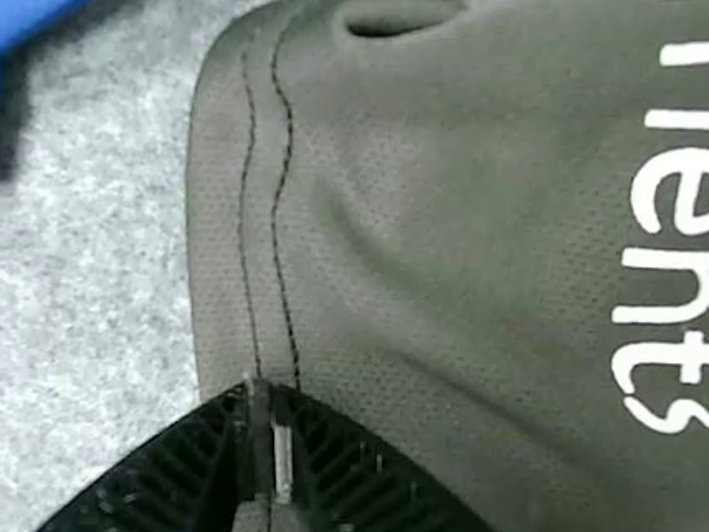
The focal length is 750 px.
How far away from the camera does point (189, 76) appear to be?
14.0 centimetres

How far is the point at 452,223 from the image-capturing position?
0.131 metres

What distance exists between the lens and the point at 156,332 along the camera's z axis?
0.145 meters

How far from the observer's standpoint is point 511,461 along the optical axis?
136 millimetres

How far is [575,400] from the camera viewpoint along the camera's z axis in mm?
135

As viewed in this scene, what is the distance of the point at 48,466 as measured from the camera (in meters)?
0.146

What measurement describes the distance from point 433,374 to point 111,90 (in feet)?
0.260

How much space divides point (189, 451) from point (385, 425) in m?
0.040

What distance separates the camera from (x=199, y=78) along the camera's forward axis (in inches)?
5.35

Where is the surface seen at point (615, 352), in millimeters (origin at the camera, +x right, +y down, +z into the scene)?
(45, 15, 134)

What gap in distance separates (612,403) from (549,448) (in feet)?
0.044

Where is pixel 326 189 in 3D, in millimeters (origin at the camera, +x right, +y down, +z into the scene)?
(-5, -13, 131)

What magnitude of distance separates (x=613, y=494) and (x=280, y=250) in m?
0.074

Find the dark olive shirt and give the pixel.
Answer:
(485,438)

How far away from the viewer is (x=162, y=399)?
0.146 m
